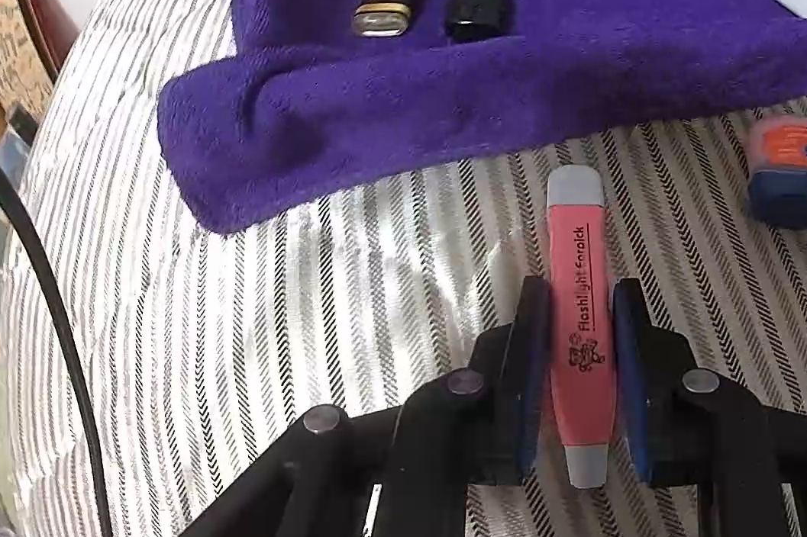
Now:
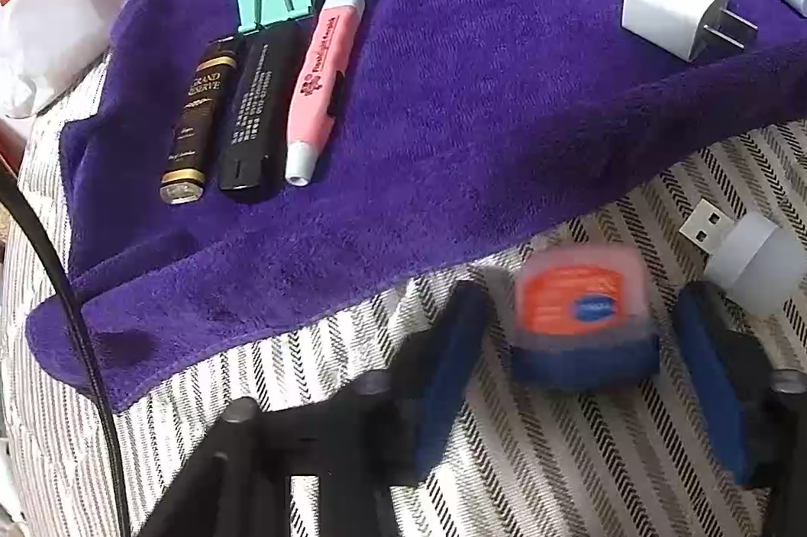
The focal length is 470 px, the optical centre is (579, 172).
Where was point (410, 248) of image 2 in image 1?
[668, 87]
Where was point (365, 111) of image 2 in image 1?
[575, 5]
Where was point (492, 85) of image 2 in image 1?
[687, 11]
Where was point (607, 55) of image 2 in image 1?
[763, 14]
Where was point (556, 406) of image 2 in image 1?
[751, 234]
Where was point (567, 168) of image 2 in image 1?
[778, 59]
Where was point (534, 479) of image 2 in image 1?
[737, 290]
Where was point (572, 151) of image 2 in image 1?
[788, 45]
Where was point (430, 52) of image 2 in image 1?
out of view
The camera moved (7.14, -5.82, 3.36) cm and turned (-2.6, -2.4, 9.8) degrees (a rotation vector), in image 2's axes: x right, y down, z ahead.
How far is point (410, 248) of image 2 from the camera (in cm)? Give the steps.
Same point in image 1: (668, 87)
Lens distortion: too large to triangulate
Depth by eye ~ 11.1 cm
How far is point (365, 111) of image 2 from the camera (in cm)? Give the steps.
Same point in image 1: (575, 5)
Lens distortion: too large to triangulate
Depth by eye ~ 15.1 cm
